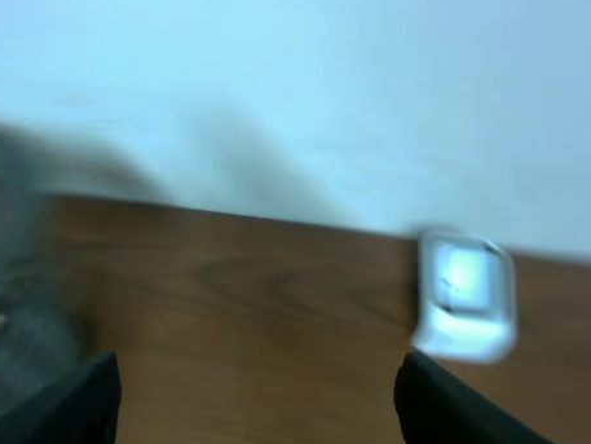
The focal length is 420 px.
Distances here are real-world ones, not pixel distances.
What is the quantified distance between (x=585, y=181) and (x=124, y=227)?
54.9cm

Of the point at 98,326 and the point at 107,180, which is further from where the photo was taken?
the point at 107,180

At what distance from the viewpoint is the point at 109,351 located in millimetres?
454

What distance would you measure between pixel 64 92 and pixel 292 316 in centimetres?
35.2

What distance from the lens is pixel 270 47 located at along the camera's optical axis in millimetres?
359

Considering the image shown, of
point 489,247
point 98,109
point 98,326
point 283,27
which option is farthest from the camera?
point 489,247

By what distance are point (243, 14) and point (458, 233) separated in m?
0.383

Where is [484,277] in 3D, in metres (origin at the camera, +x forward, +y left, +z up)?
(0.479, -0.205, -0.061)

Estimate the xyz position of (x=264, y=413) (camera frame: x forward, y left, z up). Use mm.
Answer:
(440, 34, -203)

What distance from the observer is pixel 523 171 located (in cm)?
46.8

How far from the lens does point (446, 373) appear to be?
0.083m

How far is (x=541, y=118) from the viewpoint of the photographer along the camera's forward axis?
411mm

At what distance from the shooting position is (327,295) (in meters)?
0.533

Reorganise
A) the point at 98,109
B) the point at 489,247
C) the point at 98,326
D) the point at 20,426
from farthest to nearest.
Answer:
the point at 489,247 > the point at 98,326 > the point at 98,109 > the point at 20,426

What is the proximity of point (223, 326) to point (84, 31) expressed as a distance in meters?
0.337

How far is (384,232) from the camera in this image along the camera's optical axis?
0.580 meters

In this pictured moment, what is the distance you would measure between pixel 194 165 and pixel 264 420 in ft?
0.954

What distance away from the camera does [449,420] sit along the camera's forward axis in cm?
7.3

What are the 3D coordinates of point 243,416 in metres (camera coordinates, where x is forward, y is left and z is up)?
(0.435, 0.055, -0.204)

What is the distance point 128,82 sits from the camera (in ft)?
1.279

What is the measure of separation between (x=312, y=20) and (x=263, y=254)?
304mm

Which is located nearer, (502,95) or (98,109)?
(502,95)

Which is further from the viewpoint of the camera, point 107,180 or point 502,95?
point 107,180
